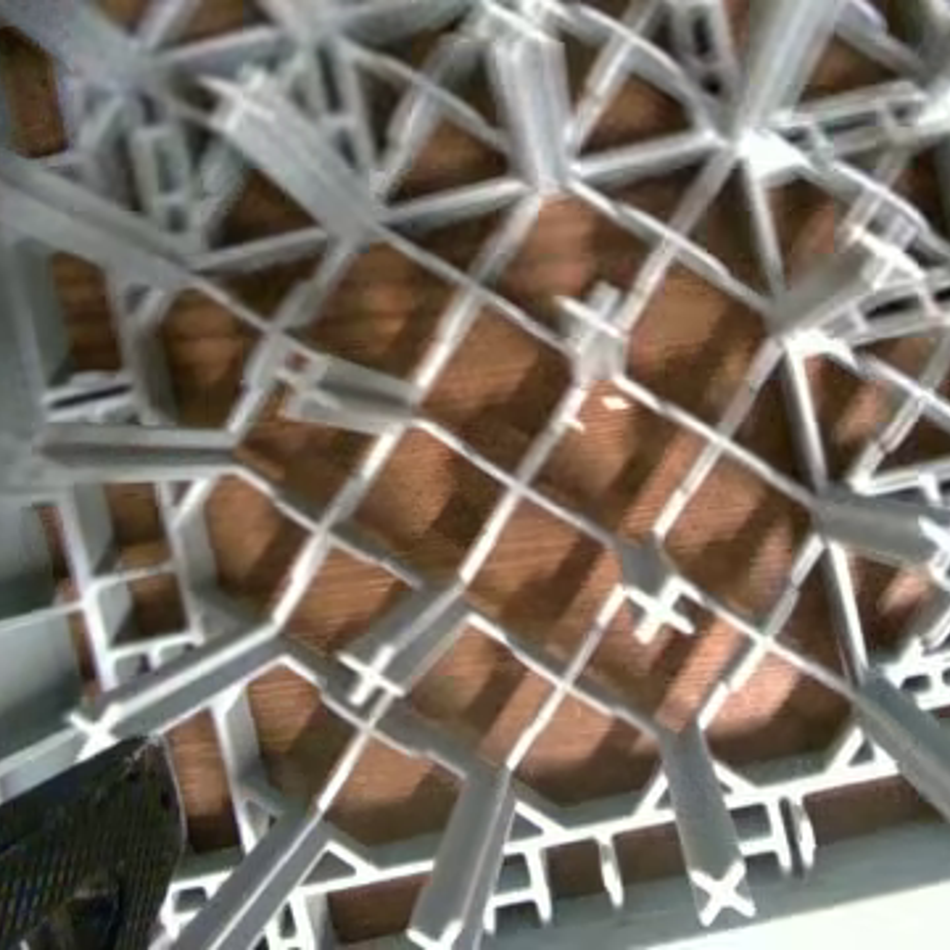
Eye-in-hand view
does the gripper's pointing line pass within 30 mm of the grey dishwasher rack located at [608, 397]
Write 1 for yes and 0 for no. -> 1
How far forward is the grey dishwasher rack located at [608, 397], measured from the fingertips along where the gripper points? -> about 15.9 cm
